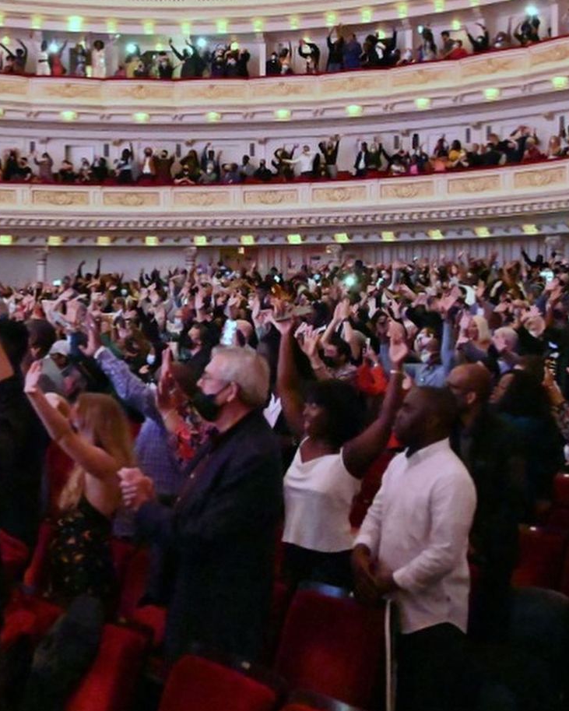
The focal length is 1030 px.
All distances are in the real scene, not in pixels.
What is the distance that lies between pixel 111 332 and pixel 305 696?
23.4 ft

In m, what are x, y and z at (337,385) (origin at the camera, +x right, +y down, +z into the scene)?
(0.20, 0.11, 3.83)

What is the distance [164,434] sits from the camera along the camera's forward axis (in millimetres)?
4588

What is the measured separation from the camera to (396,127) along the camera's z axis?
2264 centimetres

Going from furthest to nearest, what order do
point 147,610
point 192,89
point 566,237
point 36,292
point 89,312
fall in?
point 192,89, point 566,237, point 36,292, point 89,312, point 147,610

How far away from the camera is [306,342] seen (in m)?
6.31

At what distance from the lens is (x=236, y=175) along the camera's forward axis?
22921mm

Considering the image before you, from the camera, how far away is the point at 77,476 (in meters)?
3.30

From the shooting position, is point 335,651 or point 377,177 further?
point 377,177

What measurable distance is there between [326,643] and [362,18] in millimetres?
21348

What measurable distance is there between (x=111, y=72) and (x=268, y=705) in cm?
2363

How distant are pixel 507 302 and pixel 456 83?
40.7ft

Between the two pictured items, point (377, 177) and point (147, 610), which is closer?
point (147, 610)

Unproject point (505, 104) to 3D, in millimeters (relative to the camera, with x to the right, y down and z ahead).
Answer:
(4504, -5107, 20890)

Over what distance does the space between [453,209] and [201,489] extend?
1792 centimetres

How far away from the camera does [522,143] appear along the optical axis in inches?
775

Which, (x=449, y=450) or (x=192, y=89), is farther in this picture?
(x=192, y=89)

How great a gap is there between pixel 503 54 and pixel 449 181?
272 cm

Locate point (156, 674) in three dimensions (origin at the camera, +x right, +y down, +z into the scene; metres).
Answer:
(-0.40, 1.00, 3.24)

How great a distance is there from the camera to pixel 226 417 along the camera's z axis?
3.12 m

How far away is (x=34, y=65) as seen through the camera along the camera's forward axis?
24.3 meters

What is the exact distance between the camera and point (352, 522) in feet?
16.7

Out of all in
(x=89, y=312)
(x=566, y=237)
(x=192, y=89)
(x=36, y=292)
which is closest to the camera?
(x=89, y=312)
